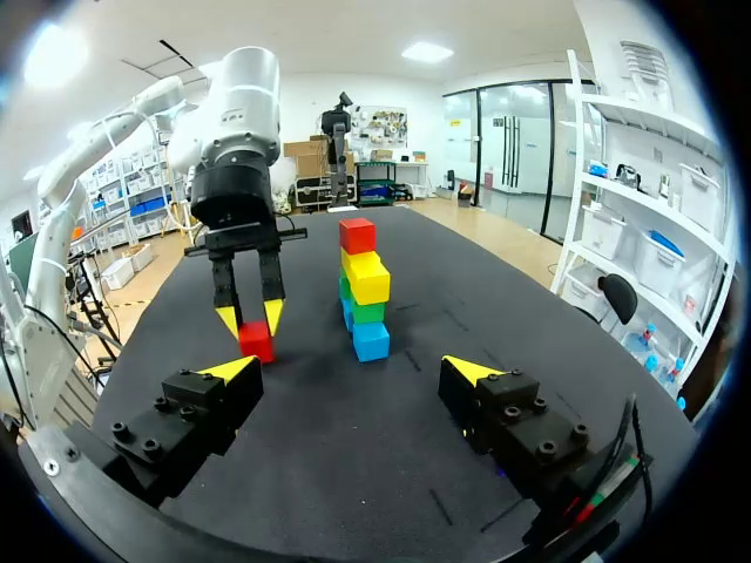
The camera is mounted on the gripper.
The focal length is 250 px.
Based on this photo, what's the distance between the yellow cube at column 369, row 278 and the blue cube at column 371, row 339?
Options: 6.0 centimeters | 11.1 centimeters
6.0 centimeters
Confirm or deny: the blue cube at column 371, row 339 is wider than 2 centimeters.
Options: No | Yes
Yes
